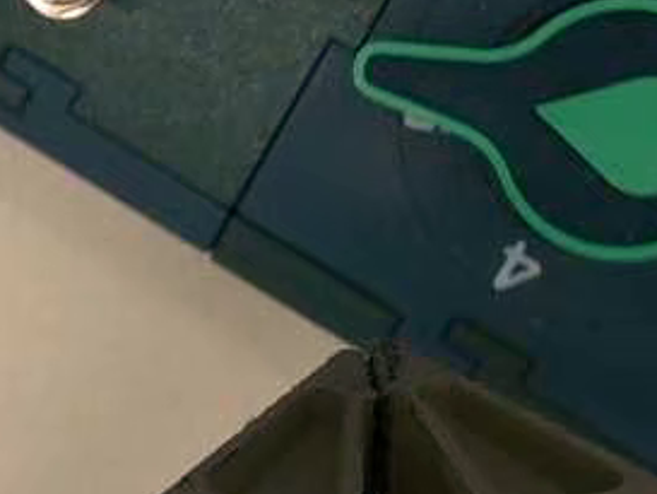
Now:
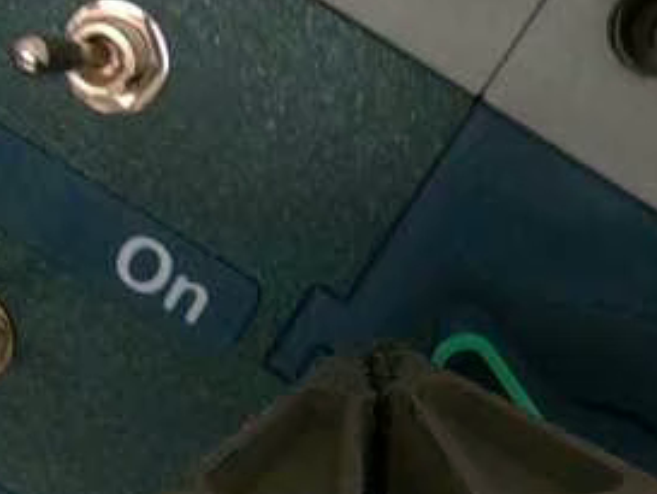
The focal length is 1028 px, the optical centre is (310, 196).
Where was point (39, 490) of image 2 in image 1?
[127, 123]
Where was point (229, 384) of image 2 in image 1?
[298, 3]
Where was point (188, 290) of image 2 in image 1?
out of view
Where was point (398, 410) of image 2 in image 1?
on the gripper
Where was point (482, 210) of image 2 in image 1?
out of view
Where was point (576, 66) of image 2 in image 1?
out of view
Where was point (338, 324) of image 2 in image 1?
out of view
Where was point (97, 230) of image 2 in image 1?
out of view
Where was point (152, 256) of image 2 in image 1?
out of view
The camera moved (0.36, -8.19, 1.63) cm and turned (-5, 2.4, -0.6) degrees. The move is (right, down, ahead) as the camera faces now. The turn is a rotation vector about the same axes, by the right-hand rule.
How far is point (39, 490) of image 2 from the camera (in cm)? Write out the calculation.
In image 1: (127, 123)
Lens distortion: small
Without the rotation = (127, 123) rotated by (5, -2.4, 0.6) degrees = (81, 29)
Shift in y = 29 - 490 = -461 px
Pixels from centre = 29 - 196 = -167 px
Depth = (focal length · move down - pixels from centre · move ahead) / shift = (1028 · (-8.19) - (-167) · 1.63) / (-461) = (-8419.32 - (-272.21)) / (-461) = -8147.11 / (-461) = 17.7 cm
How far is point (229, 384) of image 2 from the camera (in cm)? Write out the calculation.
In image 1: (298, 3)
Lens distortion: small
Without the rotation = (298, 3) rotated by (5, -2.4, 0.6) degrees = (257, -92)
Shift in y = -92 - 384 = -476 px
Pixels from centre = -92 - 196 = -288 px
Depth = (focal length · move down - pixels from centre · move ahead) / shift = (1028 · (-8.19) - (-288) · 1.63) / (-476) = (-8419.32 - (-469.44)) / (-476) = -7949.88 / (-476) = 16.7 cm
